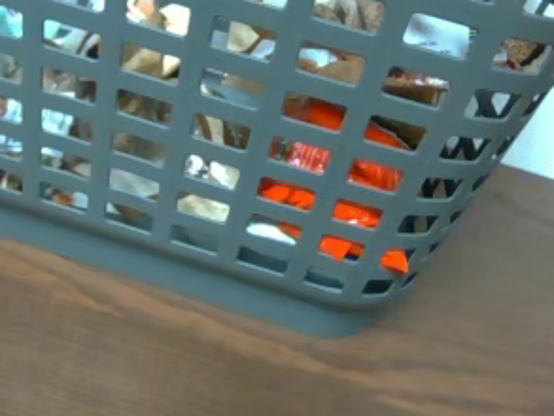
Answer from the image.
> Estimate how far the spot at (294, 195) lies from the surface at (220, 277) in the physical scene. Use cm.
about 7.3 centimeters
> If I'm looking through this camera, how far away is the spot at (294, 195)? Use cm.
about 29.9 centimeters
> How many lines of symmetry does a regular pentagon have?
Five
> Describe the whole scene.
A grey plastic basket with rows of rounded openings sits on a brown wood-grain surface. Through the openings you can see a jumble of items, including something bright orange-red and shiny near the right side. The picture is a bit blurry, and there is a pale patch at the right edge.
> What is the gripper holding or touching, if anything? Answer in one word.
Nothing
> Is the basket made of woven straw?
No, it looks like grey plastic with rows of openings.
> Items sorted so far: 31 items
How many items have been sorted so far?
31 items
